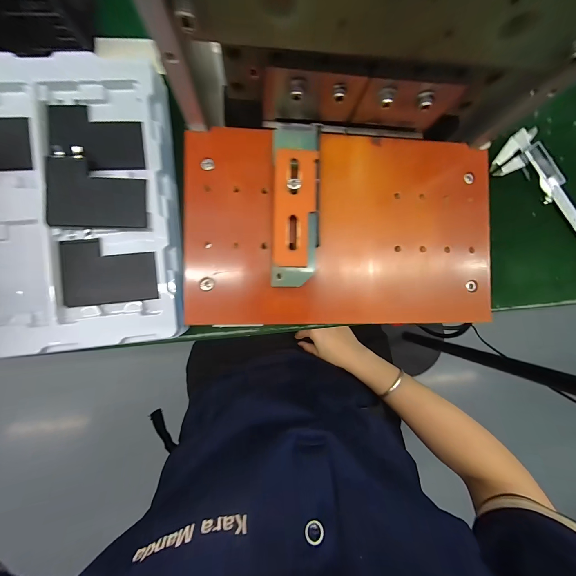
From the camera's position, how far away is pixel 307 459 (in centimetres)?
19.6

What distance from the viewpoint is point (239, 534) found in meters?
0.151

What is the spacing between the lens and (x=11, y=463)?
1.408ft

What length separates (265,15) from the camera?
0.365 ft

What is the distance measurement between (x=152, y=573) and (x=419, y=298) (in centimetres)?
23.9

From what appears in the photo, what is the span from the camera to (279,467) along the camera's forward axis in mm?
190

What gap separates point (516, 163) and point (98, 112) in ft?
1.562

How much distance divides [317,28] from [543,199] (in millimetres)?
375

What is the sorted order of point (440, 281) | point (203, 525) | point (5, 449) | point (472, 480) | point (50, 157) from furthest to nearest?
point (5, 449)
point (472, 480)
point (50, 157)
point (440, 281)
point (203, 525)

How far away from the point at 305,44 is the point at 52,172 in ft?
0.833

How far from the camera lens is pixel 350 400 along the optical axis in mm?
338

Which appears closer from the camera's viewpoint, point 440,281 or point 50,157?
point 440,281

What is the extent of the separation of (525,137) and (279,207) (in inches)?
14.34

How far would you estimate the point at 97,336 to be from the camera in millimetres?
239

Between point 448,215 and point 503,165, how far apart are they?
0.700 ft

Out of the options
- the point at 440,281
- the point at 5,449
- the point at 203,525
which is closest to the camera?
the point at 203,525

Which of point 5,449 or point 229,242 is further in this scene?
point 5,449

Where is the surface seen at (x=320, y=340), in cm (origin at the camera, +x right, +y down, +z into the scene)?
(5.3, 8.6, 41.8)

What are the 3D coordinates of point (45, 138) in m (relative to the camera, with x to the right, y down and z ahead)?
(-0.230, -0.142, 0.243)

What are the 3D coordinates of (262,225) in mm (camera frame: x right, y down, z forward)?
(-19, -45, 184)

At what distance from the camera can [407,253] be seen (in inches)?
7.63

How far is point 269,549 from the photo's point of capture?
0.149 metres

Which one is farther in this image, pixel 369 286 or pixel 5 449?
pixel 5 449
